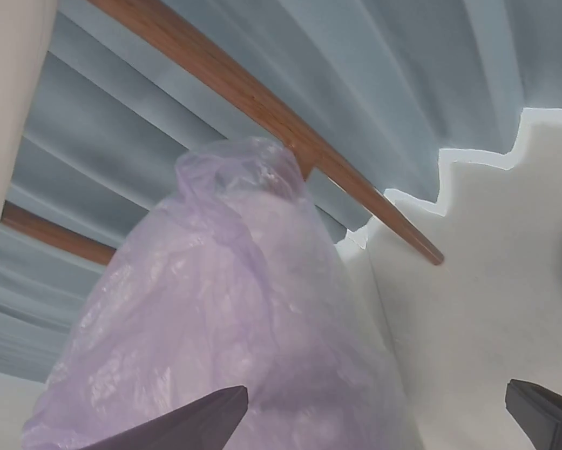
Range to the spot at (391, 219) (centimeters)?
Approximately 34.4 cm.
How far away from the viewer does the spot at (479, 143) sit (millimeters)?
Approximately 456 mm.
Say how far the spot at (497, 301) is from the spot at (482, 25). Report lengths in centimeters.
Approximately 44.0 cm.
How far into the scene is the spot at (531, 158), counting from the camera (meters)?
Approximately 0.406 m.
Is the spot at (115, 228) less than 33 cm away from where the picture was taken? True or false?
False.
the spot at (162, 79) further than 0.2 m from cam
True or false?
True.
